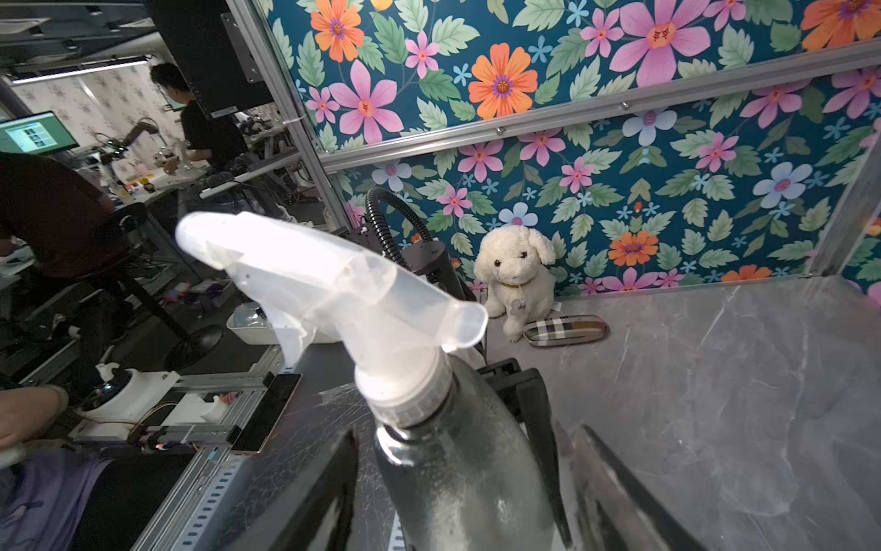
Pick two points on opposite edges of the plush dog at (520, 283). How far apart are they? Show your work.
Physical span ≈ 20.7 cm
Edge pixels: (502, 227), (533, 320)
Apparent span = √((533 − 502)² + (320 − 227)²) = 98 px
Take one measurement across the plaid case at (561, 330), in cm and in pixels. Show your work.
Physical span ≈ 16.6 cm
Edge pixels: (524, 335), (607, 325)
Apparent span = √((607 − 524)² + (335 − 325)²) = 84 px
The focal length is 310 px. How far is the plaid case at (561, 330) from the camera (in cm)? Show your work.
Distance = focal length × physical span ÷ apparent span = 310 × 16.6 ÷ 84 = 61.3 cm
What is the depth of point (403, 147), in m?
0.589
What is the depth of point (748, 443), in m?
0.450
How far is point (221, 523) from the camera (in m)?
0.527
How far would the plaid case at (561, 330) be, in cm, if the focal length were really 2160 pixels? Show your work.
Distance = focal length × physical span ÷ apparent span = 2160 × 16.6 ÷ 84 = 426.9 cm
